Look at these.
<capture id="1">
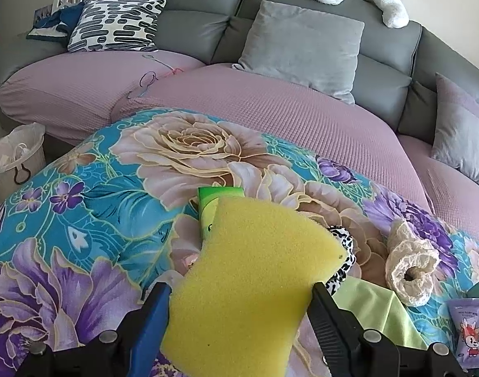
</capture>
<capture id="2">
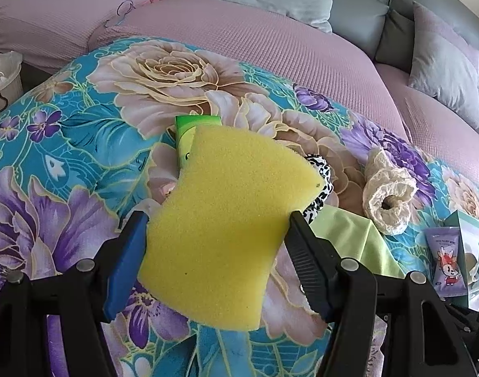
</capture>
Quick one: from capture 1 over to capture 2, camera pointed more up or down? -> down
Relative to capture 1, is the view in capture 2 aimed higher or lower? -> lower
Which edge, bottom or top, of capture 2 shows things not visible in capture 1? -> bottom
